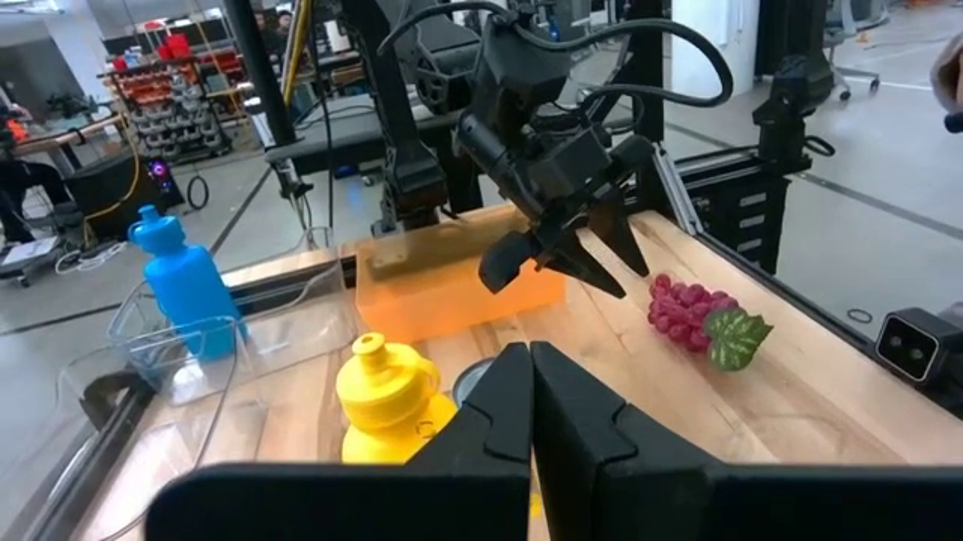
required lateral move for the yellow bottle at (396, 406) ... Left.
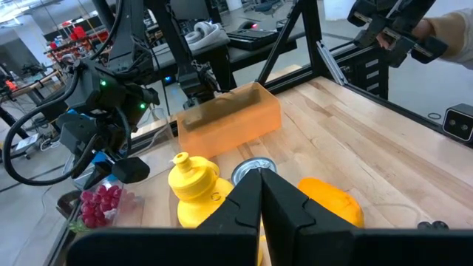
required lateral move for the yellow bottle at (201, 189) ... Left.
